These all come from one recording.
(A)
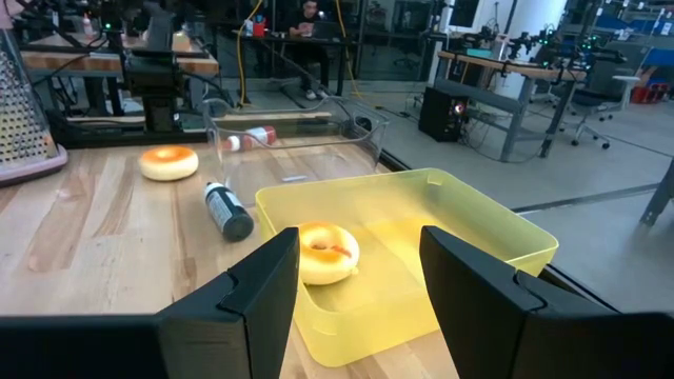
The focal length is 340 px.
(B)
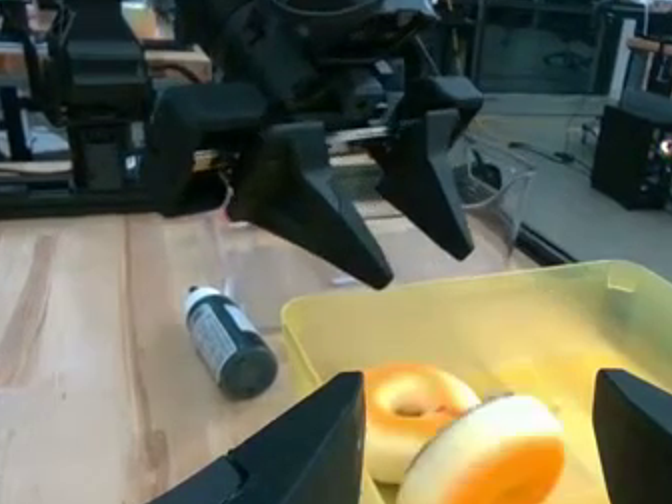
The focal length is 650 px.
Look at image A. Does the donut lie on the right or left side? left
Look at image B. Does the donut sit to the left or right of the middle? right
